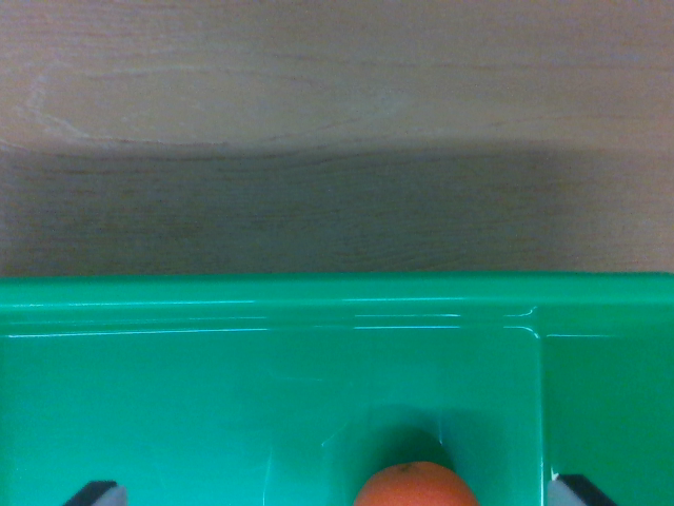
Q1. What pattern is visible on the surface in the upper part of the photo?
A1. The surface displays a wood-grain pattern.

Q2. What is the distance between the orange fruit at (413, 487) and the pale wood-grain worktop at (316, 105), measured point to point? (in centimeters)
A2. 22

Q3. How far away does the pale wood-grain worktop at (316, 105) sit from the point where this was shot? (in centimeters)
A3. 37

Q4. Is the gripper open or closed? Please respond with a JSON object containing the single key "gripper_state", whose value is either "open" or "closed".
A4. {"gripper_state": "open"}

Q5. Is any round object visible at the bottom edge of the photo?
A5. Yes, a round object is partly visible at the bottom edge.

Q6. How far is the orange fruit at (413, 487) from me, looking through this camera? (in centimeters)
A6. 32

